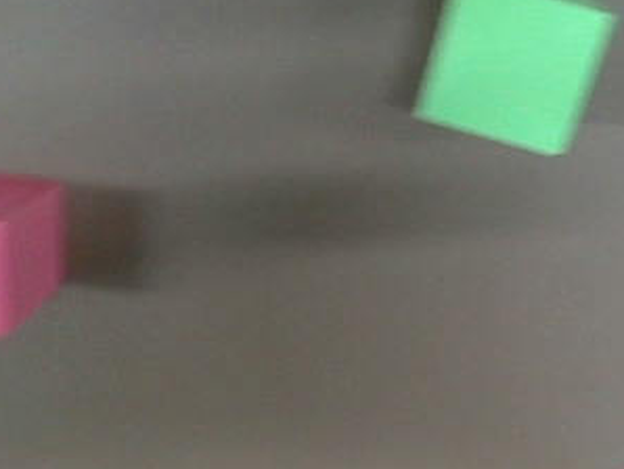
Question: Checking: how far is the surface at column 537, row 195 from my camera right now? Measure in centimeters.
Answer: About 39.3 centimeters

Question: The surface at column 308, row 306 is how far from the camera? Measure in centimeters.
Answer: About 44.2 centimeters

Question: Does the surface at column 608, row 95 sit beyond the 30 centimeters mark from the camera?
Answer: Yes

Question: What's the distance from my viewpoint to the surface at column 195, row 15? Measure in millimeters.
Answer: About 390 millimeters

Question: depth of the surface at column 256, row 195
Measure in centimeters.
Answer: About 42.1 centimeters

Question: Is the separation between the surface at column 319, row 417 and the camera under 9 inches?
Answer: No

